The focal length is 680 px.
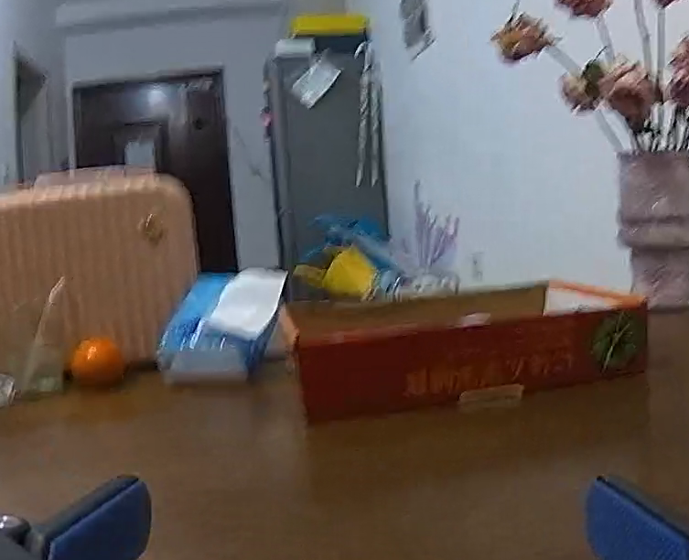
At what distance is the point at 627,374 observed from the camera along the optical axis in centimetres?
59.3

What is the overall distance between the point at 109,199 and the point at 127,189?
0.026m

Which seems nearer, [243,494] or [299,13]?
[243,494]

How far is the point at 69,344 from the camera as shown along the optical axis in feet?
2.562

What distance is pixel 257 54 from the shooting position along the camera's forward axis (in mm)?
5079

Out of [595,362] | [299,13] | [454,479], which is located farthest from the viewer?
[299,13]

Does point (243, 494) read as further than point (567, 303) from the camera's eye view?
No

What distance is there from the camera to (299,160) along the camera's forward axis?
344.8cm

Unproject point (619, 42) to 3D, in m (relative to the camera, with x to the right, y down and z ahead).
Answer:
(0.586, -0.517, 1.324)

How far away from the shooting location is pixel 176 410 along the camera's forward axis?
2.063 feet

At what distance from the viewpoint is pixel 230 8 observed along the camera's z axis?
4836mm

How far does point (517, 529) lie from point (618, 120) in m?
1.296

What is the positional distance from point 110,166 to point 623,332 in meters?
4.898

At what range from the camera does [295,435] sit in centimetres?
53.4

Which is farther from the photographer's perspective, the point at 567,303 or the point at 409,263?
the point at 409,263

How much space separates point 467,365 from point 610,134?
1.071 metres

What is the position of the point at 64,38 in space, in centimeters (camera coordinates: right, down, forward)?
(-218.3, -188.8, 477.9)

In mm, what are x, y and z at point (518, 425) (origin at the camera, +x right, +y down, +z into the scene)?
(131, 110, 497)

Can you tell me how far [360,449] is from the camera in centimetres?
48.6

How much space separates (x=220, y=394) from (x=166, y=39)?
485.6cm

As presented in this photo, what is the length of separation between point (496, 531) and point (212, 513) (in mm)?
168

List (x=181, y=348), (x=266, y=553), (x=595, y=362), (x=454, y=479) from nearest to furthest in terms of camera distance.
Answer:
(x=266, y=553), (x=454, y=479), (x=595, y=362), (x=181, y=348)

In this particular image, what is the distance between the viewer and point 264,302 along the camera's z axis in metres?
0.758
